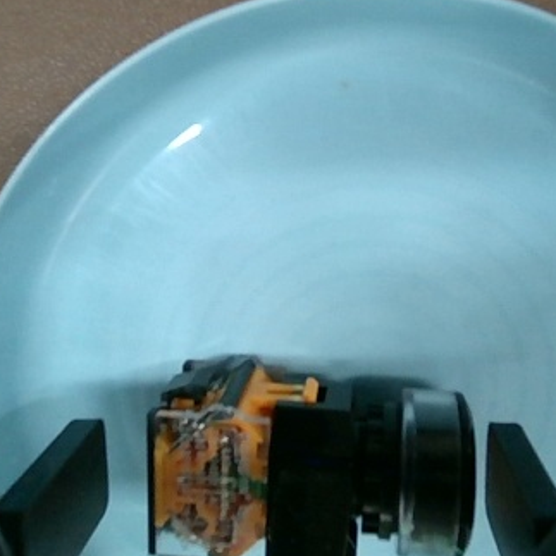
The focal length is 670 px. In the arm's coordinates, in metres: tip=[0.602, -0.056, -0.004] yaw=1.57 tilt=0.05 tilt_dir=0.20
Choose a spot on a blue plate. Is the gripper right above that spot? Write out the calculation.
Blue plate: at (384, 133)
Going straight down, the gripper lands at: (295, 461)
Offset right in the image ≈ 0.022 m
Offset up in the image ≈ 0.080 m
Image right, in the arm's axes = (cos(yaw), sin(yaw)) = (cos(1.57), sin(1.57)) = (0.001, 1.000)
Image up, in the arm's axes = (-sin(yaw), cos(yaw)) = (-1.000, 0.001)
Move = offset right × image right + offset up × image up = 0.022 × (0.001, 1.000) + 0.080 × (-1.000, 0.001) = (-0.080, 0.022) m
Target = tip + move = (0.602, -0.056) + (-0.080, 0.022) = (0.522, -0.034) m
Length of the move = √((-0.080)² + 0.022²) = 0.083 m
Lined up (within 0.02 m)? 0.083 ≥ 0.02, so no
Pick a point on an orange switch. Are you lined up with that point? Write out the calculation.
Orange switch: at (298, 477)
Going straight down, the gripper lands at: (295, 461)
Offset right in the image ≈ 0.002 m
Offset up in the image ≈ 0.012 m (measured parallel to the ground, though from here the point appears below the landing spot)
Image right, in the arm's axes = (cos(yaw), sin(yaw)) = (cos(1.57), sin(1.57)) = (0.001, 1.000)
Image up, in the arm's axes = (-sin(yaw), cos(yaw)) = (-1.000, 0.001)
Move = offset right × image right + offset up × image up = 0.002 × (0.001, 1.000) + 0.012 × (-1.000, 0.001) = (-0.012, 0.002) m
Target = tip + move = (0.602, -0.056) + (-0.012, 0.002) = (0.590, -0.054) m
Length of the move = √((-0.012)² + 0.002²) = 0.012 m
Lined up (within 0.02 m)? 0.012 < 0.02, so yes
